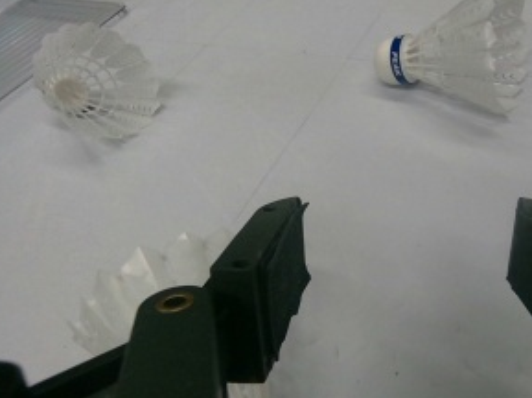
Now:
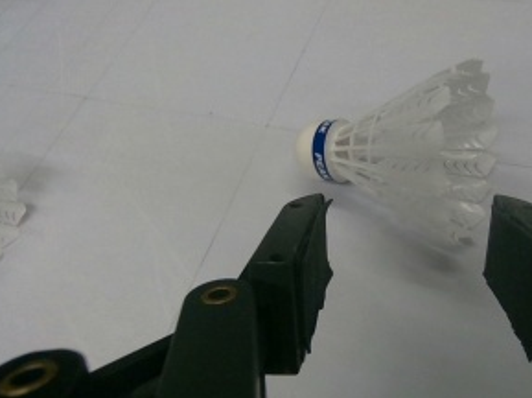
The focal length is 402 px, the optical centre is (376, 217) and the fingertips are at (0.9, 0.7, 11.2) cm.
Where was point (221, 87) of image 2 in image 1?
[313, 37]
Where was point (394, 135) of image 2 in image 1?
[451, 39]
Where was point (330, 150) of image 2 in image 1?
[403, 53]
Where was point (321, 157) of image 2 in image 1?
[397, 59]
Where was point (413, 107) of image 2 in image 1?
[463, 16]
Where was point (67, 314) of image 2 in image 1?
[188, 165]
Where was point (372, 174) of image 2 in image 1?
[436, 72]
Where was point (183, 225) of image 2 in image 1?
[280, 115]
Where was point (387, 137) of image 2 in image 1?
[445, 41]
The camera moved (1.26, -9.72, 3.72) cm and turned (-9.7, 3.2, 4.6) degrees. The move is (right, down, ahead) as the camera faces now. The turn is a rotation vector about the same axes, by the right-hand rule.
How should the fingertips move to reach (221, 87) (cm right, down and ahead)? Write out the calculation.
Match in image 1: (313, 37)
Lens distortion: small
Corrected for the turn = (313, 37) rotated by (9.7, -3.2, -4.6) degrees = (264, -48)
Shift in y = -48 − 87 = -135 px
Pixels from centre = -48 − 217 = -265 px
Depth = (focal length × move down − pixels from centre × move ahead) / shift = (402 × (-9.72) − (-265) × 3.72) / (-135) = (-3907.44 − (-985.8)) / (-135) = -2921.64 / (-135) = 21.6 cm
Right of the camera = (x − centre x) × depth / focal length = (221 − 376) × 21.6 / 402 = -8.3 cm
Down from the camera = (y − centre y) × depth / focal length = (87 − 217) × 21.6 / 402 = -7.0 cm
Offset = (right, down, depth) − fingertips = (-8.3, -7.0, 21.6) − (0.9, 0.7, 11.2) = (-9.2, -7.7, 10.4) cm
Would the fingertips close on that exact spot? no
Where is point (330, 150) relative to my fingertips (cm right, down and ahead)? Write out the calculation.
Match in image 1: (403, 53)
Lens distortion: small
Corrected for the turn = (403, 53) rotated by (9.7, -3.2, -4.6) degrees = (365, -34)
Shift in y = -34 − 150 = -184 px
Pixels from centre = -34 − 217 = -251 px
Depth = (focal length × move down − pixels from centre × move ahead) / shift = (402 × (-9.72) − (-251) × 3.72) / (-184) = (-3907.44 − (-933.72)) / (-184) = -2973.72 / (-184) = 16.2 cm
Right of the camera = (x − centre x) × depth / focal length = (330 − 376) × 16.2 / 402 = -1.9 cm
Down from the camera = (y − centre y) × depth / focal length = (150 − 217) × 16.2 / 402 = -2.7 cm
Offset = (right, down, depth) − fingertips = (-1.9, -2.7, 16.2) − (0.9, 0.7, 11.2) = (-2.8, -3.4, 5.0) cm
Would the fingertips close on that exact spot? no
